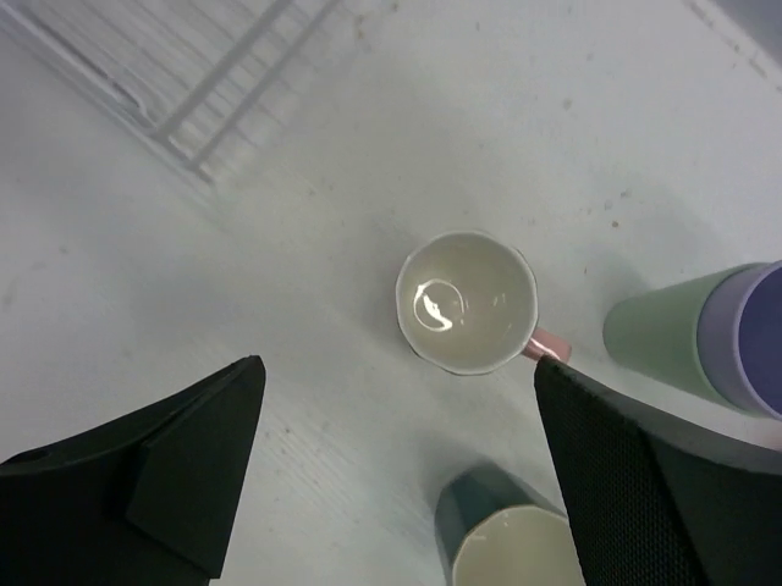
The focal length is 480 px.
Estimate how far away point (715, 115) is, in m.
0.410
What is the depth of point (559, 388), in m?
0.125
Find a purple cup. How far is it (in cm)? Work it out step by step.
Location: (755, 360)
Endpoints: (739, 274), (739, 405)
Size in pixels = 405 − 274 = 131 px
Physical size ≈ 7.1 cm
Depth = focal length × physical size ÷ size in pixels = 480 × 7.1 ÷ 131 = 26.0 cm
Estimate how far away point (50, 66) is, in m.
0.368
